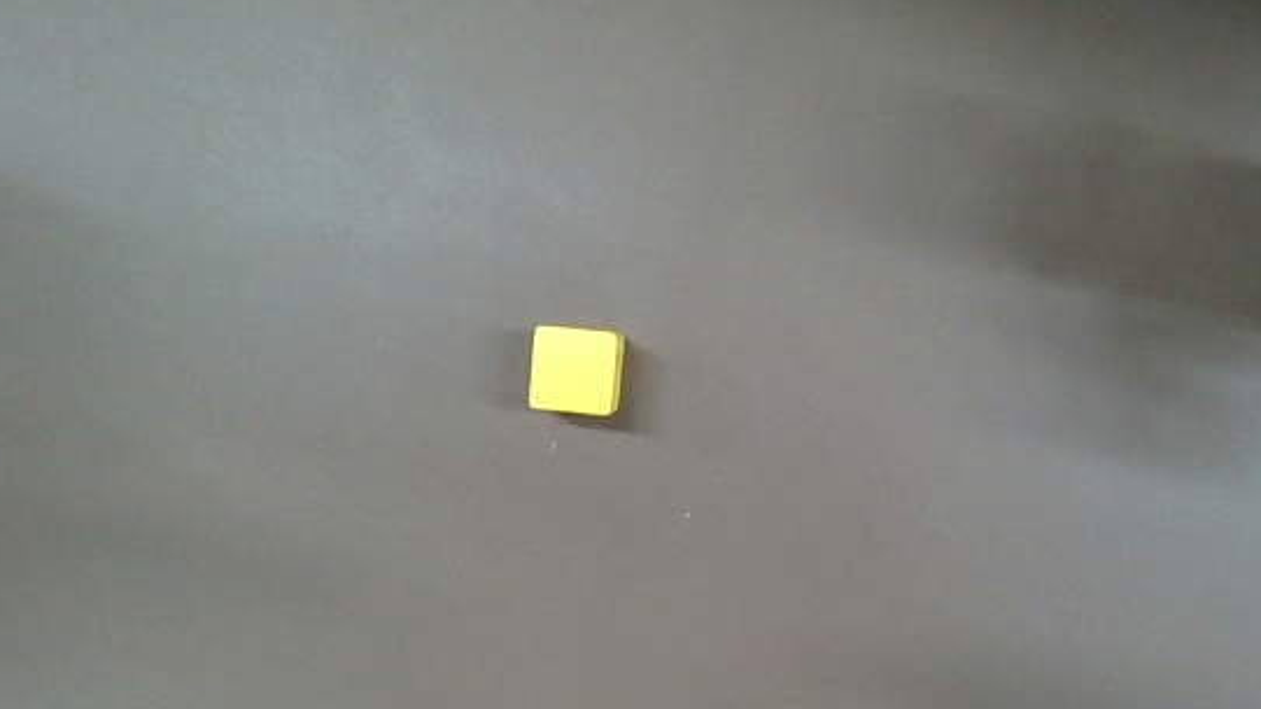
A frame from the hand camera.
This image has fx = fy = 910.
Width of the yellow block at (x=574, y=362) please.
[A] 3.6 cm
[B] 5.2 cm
B
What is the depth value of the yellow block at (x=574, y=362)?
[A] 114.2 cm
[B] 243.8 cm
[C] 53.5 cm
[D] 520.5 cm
C
